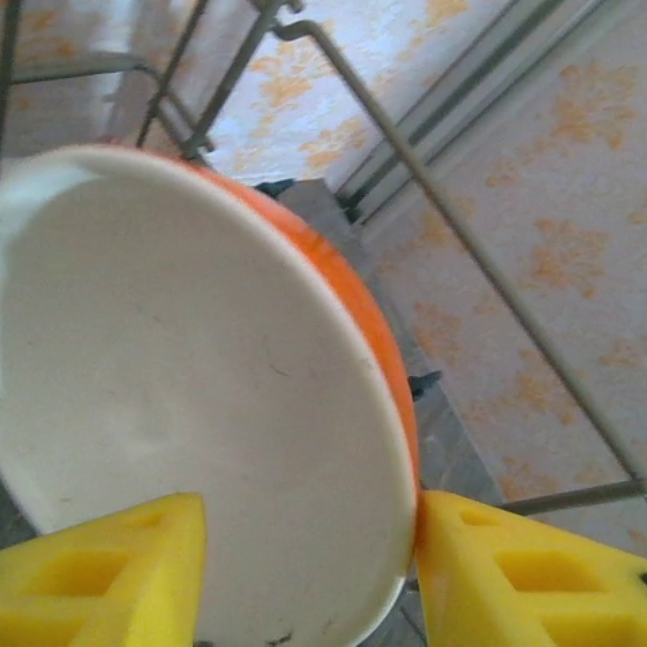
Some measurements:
Tell me how much farther the gripper must advance to line up with the orange bowl at (x=183, y=391). Use millimeters. Number only.
40

Relative to the gripper, how far over to the left or right is the orange bowl at (x=183, y=391) (millimeters)? Number only. Use signs: + is left.
31

